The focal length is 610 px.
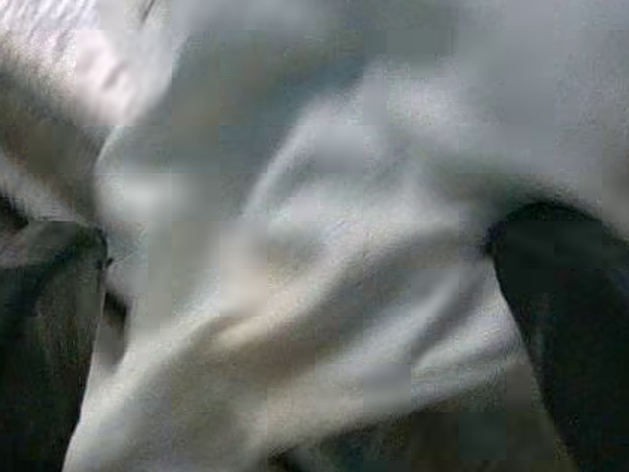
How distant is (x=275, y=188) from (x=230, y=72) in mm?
22

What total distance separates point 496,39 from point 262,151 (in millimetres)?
48

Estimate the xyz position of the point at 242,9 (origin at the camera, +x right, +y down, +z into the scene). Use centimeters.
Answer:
(-1.2, -3.6, 9.5)

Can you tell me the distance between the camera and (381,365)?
0.367 feet

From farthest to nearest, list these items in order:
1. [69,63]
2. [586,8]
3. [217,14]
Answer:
[69,63] > [217,14] > [586,8]

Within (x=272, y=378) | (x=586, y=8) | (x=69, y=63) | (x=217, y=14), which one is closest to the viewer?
(x=586, y=8)

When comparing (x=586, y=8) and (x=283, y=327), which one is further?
(x=283, y=327)

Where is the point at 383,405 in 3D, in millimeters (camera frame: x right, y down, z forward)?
(12, 31, 115)

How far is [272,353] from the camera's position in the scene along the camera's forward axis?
11.8 centimetres

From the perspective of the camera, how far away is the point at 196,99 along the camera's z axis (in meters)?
0.109

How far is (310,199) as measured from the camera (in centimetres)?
10.6

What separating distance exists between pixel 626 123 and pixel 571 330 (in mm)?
28

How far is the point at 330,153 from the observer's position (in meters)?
0.102

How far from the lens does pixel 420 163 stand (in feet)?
0.306

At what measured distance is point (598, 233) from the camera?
0.276 ft

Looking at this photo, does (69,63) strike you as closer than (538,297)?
No

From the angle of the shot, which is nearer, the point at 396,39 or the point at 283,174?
the point at 396,39

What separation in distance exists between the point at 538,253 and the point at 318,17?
1.85 inches

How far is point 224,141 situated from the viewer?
114mm

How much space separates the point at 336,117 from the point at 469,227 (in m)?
0.028

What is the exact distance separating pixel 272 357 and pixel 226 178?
0.117 feet

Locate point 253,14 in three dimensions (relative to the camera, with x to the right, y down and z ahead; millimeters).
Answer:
(-10, -35, 95)

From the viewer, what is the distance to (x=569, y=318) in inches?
3.30
